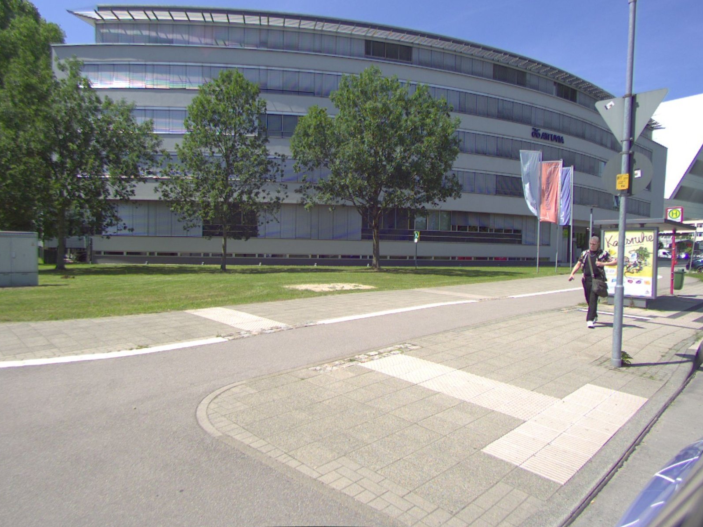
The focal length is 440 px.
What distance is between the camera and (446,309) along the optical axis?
1011 centimetres

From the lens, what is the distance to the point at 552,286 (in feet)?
58.6

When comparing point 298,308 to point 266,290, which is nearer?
point 298,308

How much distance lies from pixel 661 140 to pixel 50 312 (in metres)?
73.0

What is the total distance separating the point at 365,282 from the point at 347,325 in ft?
26.9

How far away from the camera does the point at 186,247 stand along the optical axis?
1286 inches

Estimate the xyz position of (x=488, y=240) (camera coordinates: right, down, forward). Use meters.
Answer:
(12.28, -2.05, 40.36)

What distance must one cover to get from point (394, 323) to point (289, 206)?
26774 mm

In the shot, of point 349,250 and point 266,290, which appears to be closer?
point 266,290

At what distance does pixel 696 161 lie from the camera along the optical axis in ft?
225

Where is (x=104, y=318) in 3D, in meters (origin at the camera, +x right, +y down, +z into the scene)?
(-4.55, 0.98, 7.75)

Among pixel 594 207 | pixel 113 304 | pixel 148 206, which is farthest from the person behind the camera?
pixel 594 207

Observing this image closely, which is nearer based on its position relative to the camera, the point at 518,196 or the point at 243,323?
the point at 243,323

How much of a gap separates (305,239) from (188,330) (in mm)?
27364

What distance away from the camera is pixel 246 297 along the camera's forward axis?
35.6ft

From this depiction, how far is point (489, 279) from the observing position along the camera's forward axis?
19.8 m

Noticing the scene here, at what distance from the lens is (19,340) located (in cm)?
599

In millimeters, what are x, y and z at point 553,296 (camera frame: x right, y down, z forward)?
(6278, 988, 14151)

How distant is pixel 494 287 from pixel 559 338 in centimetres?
904

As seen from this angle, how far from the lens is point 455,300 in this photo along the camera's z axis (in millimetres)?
12004

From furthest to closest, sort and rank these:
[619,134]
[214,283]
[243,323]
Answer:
[214,283] > [243,323] > [619,134]

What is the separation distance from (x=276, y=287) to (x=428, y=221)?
26.3 m

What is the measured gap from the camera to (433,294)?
43.6 ft
